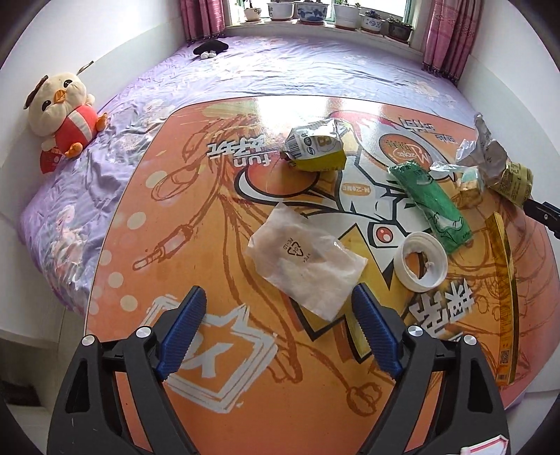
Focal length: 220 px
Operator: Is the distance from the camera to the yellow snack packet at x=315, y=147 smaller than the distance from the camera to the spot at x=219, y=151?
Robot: yes
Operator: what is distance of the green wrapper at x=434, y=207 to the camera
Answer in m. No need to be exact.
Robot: 0.14 m
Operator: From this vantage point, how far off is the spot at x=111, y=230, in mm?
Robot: 147 mm
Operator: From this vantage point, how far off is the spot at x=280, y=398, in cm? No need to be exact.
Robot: 9 cm
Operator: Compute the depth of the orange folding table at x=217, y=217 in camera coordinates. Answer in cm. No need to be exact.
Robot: 15 cm
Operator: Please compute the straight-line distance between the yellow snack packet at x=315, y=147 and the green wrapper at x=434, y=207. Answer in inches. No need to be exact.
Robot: 4 in
